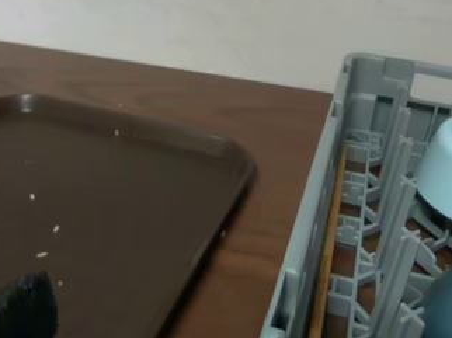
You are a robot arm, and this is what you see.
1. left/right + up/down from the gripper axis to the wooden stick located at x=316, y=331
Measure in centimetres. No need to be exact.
right by 3 centimetres, then down by 14 centimetres
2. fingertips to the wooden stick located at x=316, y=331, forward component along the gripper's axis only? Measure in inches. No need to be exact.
5 inches
